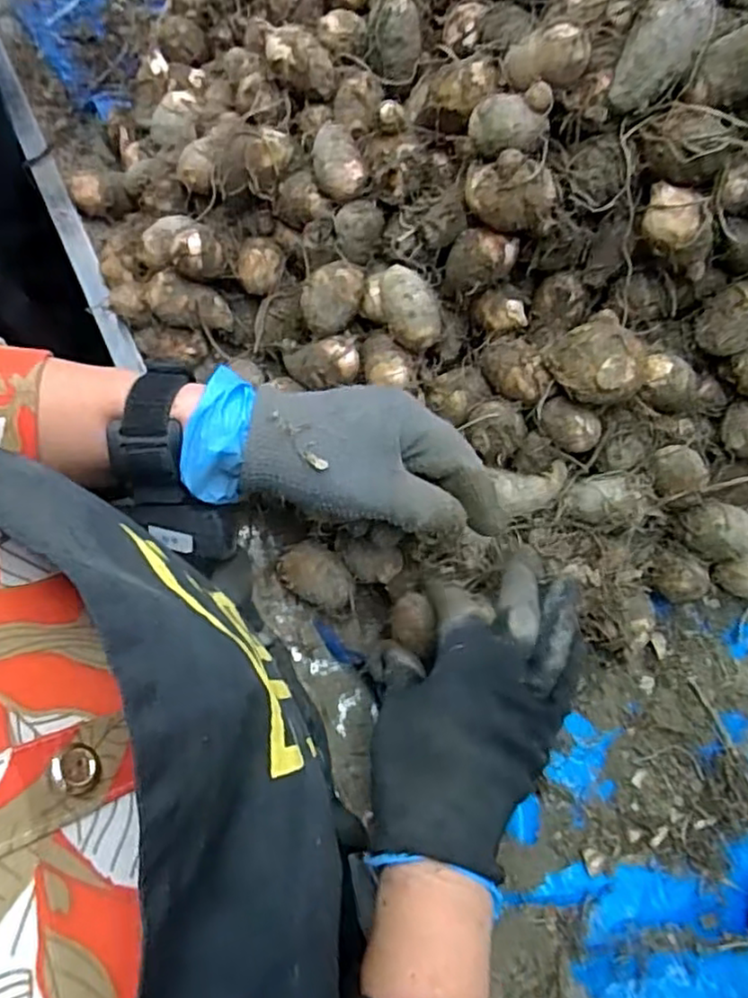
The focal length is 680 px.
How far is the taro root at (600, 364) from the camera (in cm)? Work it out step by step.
Edges: (572, 329), (630, 399)
Physical size ≈ 5.1 cm
Size in the image = √((630 - 572)² + (399 - 329)²) = 91 px
Depth = focal length · physical size / size in the image = 680 · 5.1 / 91 = 38.1 cm
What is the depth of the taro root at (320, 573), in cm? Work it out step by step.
Edges: (282, 553), (351, 606)
Physical size ≈ 5.5 cm
Size in the image = √((351 - 282)² + (606 - 553)²) = 87 px
Depth = focal length · physical size / size in the image = 680 · 5.5 / 87 = 43.0 cm
